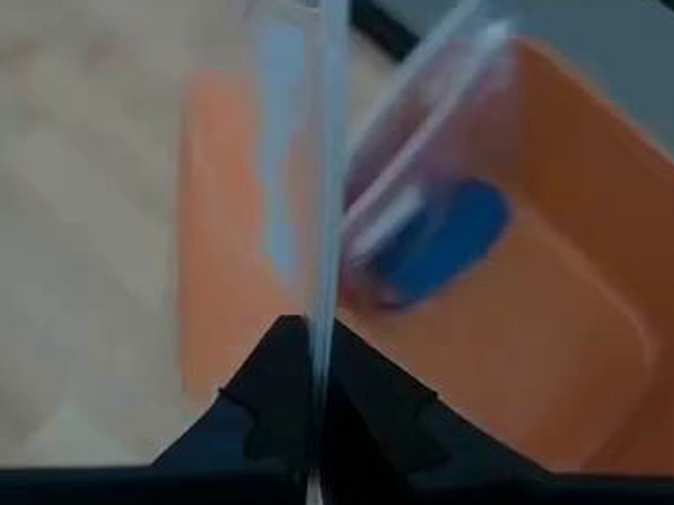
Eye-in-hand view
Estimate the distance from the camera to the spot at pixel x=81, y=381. The spot at pixel x=81, y=381 sits about 40.2 cm away.
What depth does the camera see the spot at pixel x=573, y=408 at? I'd say 45.3 cm.
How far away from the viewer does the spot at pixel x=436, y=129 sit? Approximately 33.9 cm.
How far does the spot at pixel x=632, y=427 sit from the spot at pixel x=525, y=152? Around 19.8 cm.
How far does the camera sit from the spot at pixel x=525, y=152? Its depth is about 42.9 cm.
